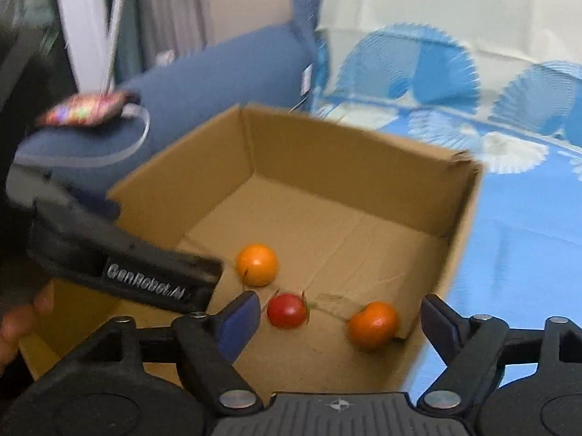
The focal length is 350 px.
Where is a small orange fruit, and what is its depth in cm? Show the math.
Position in the image: (257, 267)
Edge pixels: (235, 265), (278, 265)
Apparent size = 278 - 235 = 43 px
Actual size ≈ 4.0 cm
Depth = focal length * actual size / apparent size = 350 * 4.0 / 43 = 32.6 cm
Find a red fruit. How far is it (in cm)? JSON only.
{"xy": [286, 311], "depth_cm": 27.4}
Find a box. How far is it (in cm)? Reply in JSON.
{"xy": [366, 217], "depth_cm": 39.1}
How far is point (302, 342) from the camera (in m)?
0.277
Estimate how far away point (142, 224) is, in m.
0.301
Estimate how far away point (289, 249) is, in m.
0.356
